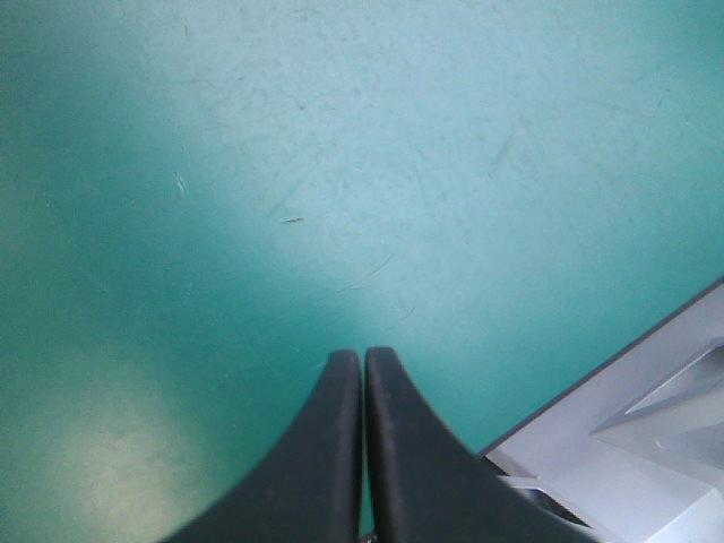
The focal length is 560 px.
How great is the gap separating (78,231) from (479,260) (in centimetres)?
17.5

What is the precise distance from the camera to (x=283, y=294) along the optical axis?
0.245 m

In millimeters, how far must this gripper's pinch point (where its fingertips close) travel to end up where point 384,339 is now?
127

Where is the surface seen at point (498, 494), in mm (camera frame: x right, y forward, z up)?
(17, 66, -30)

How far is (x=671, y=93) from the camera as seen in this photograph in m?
0.265

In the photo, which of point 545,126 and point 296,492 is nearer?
point 296,492

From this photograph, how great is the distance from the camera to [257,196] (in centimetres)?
24.9

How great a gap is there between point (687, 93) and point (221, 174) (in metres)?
0.220

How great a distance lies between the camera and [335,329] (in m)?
0.245

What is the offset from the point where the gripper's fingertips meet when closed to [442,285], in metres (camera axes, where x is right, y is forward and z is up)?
(0.037, 0.130, 0.013)

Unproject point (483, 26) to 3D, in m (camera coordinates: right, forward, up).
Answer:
(0.059, 0.263, 0.102)

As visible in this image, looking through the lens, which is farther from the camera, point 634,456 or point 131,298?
point 634,456

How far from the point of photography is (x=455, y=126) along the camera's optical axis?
0.257 m

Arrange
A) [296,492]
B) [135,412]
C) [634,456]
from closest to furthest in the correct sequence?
[296,492] < [135,412] < [634,456]

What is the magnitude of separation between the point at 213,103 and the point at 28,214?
9.2 cm

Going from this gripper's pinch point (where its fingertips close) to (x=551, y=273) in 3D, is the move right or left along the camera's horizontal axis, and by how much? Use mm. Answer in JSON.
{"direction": "right", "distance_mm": 86}

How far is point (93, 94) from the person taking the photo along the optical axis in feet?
0.815

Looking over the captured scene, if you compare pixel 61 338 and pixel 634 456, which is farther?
pixel 634 456

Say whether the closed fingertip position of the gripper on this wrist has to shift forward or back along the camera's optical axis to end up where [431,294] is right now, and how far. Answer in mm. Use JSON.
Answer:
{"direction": "forward", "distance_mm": 129}

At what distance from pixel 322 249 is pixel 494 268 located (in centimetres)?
7.8

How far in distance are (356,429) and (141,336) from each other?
176mm

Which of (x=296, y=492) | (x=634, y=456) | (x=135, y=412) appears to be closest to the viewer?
(x=296, y=492)

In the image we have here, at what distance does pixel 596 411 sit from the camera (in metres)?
0.506

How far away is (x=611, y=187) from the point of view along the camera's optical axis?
0.850 ft

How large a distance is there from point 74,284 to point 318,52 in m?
0.148

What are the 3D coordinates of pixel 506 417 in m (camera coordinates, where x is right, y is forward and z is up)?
(0.065, 0.246, -0.076)

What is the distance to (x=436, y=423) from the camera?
86 millimetres
